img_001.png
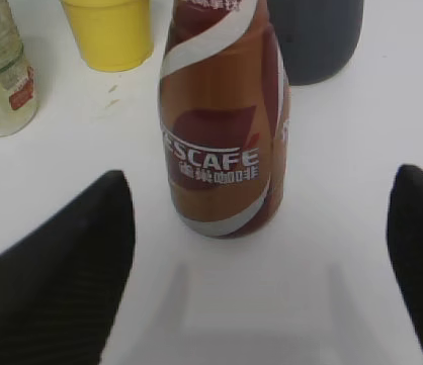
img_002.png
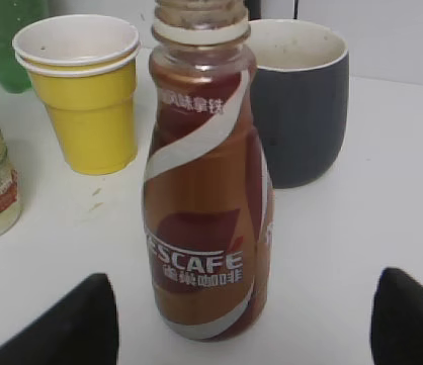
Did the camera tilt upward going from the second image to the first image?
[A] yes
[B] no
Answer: B
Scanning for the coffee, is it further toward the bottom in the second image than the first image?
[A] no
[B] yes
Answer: B
